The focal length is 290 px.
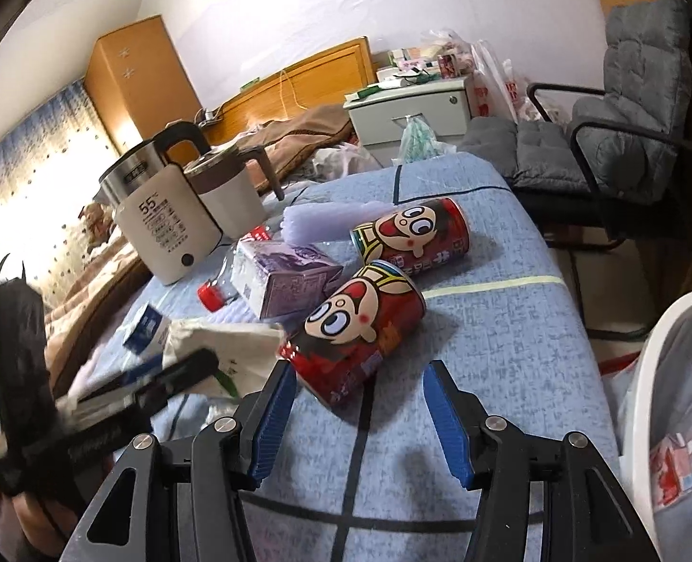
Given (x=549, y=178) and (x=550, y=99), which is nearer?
(x=549, y=178)

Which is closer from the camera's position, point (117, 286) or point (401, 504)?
point (401, 504)

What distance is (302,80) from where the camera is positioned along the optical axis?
47.81 inches

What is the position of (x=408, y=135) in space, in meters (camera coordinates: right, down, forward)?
(0.182, -0.439, 0.789)

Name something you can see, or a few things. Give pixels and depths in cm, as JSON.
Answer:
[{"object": "toppled red can", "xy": [359, 332], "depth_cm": 15.3}]

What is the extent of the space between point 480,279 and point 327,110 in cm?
111.0

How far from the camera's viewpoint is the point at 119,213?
1.118ft

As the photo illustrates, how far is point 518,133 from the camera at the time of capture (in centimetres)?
55.1

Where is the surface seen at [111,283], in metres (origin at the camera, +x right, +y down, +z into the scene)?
(-0.504, -0.003, 0.480)

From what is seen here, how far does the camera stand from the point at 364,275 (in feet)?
0.569

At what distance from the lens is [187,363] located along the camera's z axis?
0.146m

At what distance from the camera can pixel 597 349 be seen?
53.0cm

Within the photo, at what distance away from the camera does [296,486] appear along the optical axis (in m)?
0.134

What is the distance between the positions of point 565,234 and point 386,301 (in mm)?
1023

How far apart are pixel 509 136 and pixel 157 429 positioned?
79.2cm

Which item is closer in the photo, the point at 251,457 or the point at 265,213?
the point at 251,457

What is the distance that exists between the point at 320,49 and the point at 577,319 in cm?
157.6

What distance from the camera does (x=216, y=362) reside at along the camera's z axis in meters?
0.160
